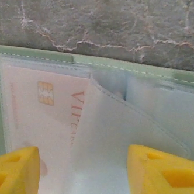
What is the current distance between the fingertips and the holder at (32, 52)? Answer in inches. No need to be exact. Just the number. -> 2
